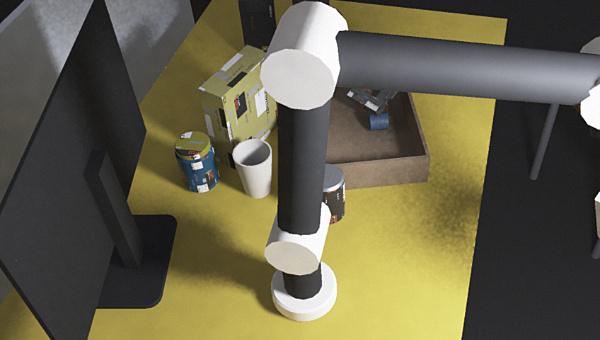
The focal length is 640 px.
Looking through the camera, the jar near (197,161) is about 131 cm away.
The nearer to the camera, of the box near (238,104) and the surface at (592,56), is the surface at (592,56).
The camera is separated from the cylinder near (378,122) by 145 cm.
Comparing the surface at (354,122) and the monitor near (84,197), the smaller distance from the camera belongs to the monitor near (84,197).
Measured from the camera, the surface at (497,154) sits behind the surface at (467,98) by 95 cm.
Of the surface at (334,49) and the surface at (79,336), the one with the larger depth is the surface at (79,336).
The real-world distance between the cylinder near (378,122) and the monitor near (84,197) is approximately 68 cm.
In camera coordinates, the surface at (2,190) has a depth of 135 cm.
